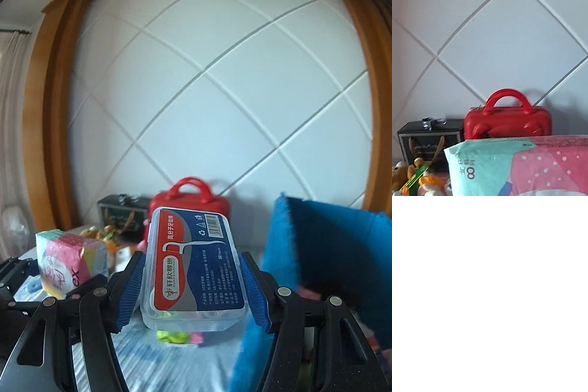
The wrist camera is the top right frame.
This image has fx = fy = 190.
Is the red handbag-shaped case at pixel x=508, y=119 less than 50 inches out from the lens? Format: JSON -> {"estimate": true}
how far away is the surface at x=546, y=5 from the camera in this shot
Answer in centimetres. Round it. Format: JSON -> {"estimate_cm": 64}
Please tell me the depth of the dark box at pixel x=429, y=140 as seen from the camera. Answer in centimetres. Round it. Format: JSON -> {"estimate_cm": 66}
